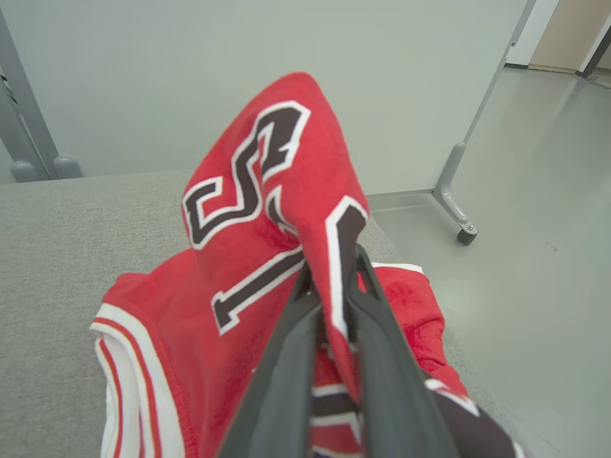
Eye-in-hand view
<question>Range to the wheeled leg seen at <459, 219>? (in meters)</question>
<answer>Approximately 0.975 meters.</answer>
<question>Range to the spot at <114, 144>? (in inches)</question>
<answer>Approximately 24.6 inches.</answer>
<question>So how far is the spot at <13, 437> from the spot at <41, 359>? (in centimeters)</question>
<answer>Best guess: 4.7 centimeters.</answer>
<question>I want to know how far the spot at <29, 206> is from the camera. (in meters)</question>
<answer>0.320 meters or so.</answer>
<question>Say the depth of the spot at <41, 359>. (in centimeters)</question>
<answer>Close to 21.0 centimeters.</answer>
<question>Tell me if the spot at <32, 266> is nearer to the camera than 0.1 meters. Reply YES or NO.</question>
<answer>NO</answer>
